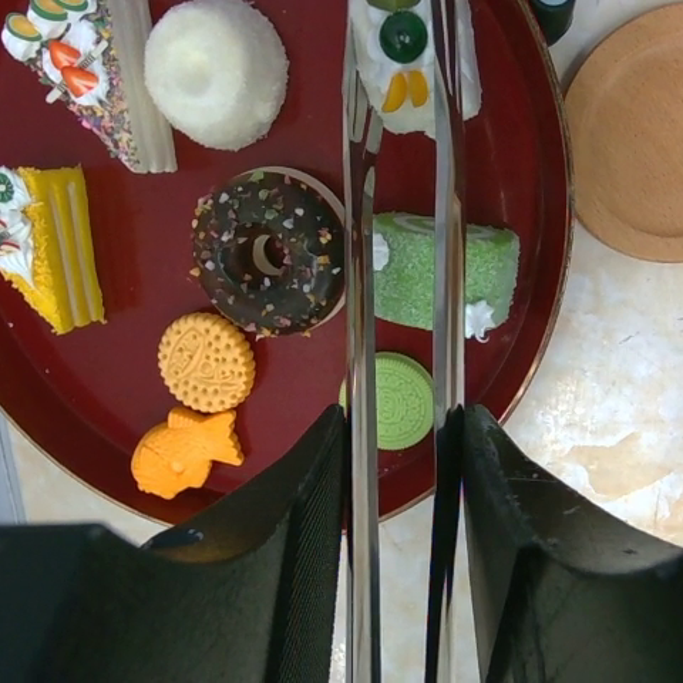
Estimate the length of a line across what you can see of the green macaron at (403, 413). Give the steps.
Physical span ~ 4.2 cm
Edges: (402, 355), (405, 446)
Span in the image = sqrt((405 - 402)**2 + (446 - 355)**2) = 91 px
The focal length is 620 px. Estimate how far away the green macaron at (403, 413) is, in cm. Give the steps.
Distance from the camera = focal length * physical span / span in the image = 620 * 4.2 / 91 = 28.6 cm
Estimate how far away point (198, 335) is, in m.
0.28
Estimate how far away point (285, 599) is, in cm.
6.3
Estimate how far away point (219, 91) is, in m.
0.23
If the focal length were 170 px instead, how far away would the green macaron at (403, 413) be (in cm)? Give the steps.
Distance from the camera = focal length * physical span / span in the image = 170 * 4.2 / 91 = 7.8 cm
